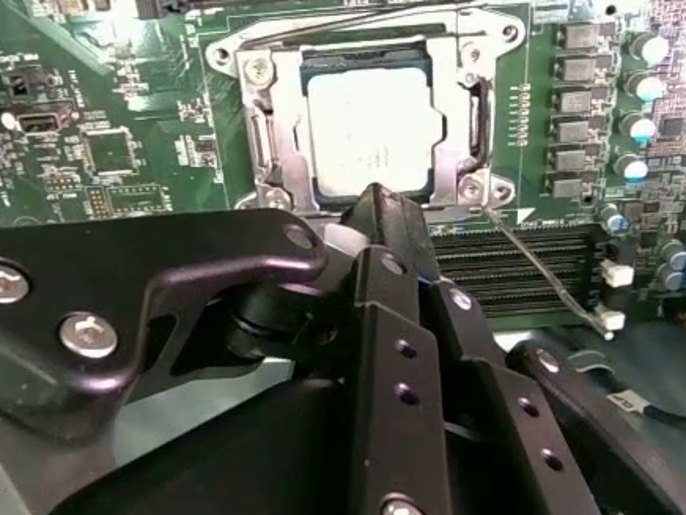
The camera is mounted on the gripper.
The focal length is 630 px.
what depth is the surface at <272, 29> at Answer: 20.0 cm
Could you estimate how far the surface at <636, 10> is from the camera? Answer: 19.9 cm
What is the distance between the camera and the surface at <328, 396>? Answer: 8.9 cm
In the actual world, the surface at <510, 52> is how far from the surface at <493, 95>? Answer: 1.5 cm
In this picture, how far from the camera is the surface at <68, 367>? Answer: 6.7 cm
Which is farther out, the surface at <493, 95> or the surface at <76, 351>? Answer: the surface at <493, 95>
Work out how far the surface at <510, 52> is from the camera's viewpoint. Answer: 20.6 cm
